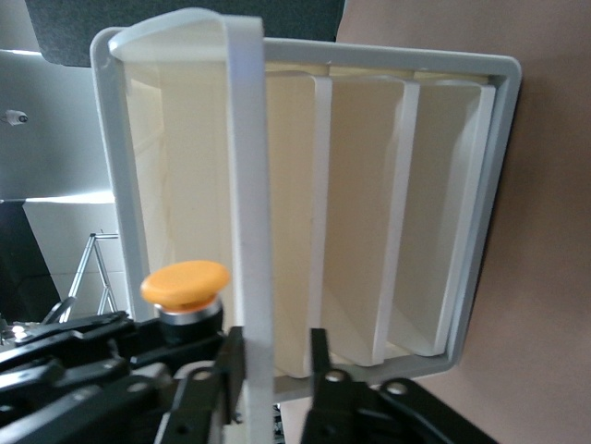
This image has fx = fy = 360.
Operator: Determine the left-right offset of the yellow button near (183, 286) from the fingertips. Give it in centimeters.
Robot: 4.9cm left
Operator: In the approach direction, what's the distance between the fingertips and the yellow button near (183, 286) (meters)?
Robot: 0.022m
